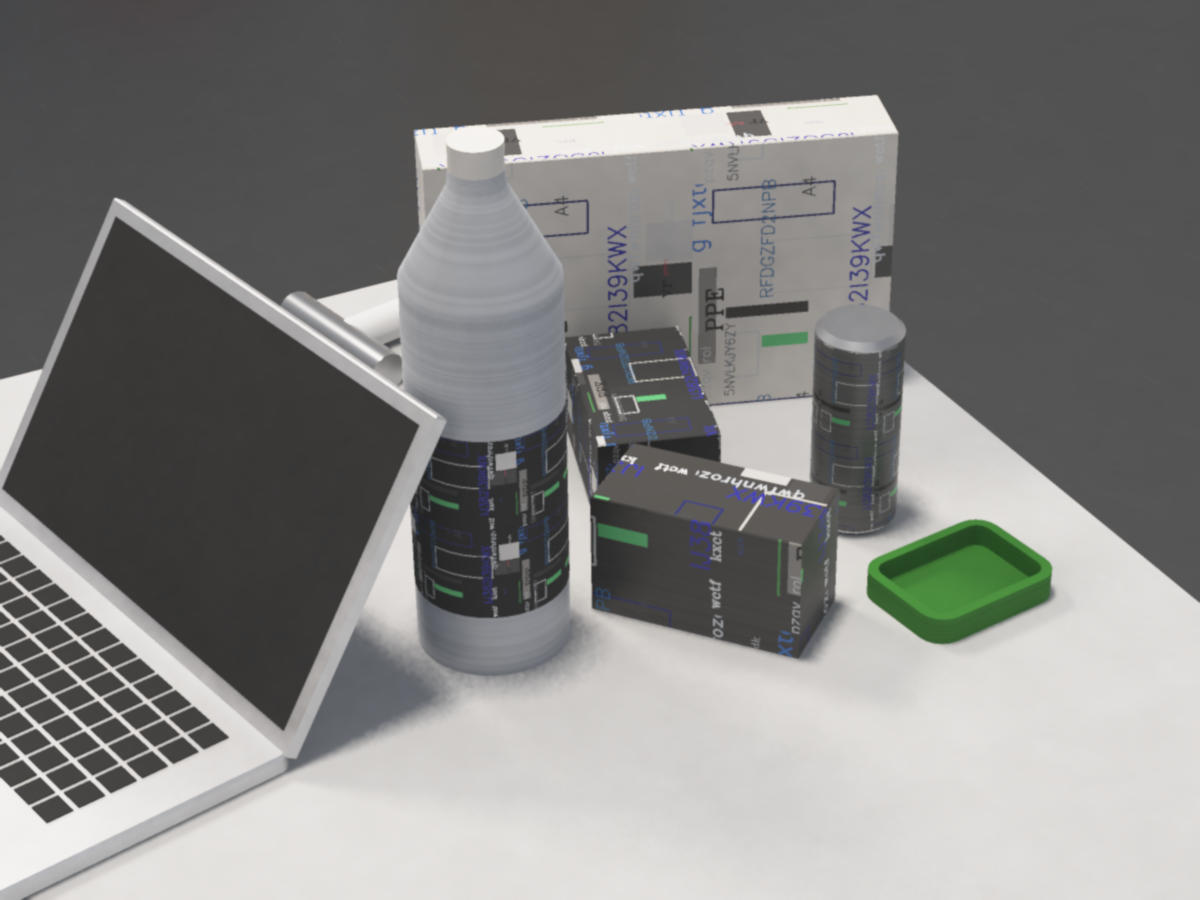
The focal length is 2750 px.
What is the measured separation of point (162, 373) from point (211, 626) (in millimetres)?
161

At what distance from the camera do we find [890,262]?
5.724 feet

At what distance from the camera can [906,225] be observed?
136.56 inches

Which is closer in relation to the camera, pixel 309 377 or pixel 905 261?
pixel 309 377

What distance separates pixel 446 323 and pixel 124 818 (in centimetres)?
30.5

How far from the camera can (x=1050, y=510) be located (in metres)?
1.675

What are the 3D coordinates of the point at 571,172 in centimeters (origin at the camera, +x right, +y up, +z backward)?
(-1.7, 16.9, -167.7)

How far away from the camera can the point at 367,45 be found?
395.7 centimetres

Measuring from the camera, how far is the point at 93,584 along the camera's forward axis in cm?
159.8

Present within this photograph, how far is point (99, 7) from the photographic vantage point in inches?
160.82

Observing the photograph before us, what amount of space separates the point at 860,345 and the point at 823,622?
0.528 ft

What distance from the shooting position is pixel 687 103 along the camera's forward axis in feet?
12.401

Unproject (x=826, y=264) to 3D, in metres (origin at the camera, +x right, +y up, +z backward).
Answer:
(0.143, 0.117, -1.739)

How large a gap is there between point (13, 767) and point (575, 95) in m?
2.456

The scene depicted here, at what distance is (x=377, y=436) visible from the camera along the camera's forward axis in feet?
4.781

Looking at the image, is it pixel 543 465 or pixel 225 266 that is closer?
pixel 543 465

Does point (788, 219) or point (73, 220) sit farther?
point (73, 220)
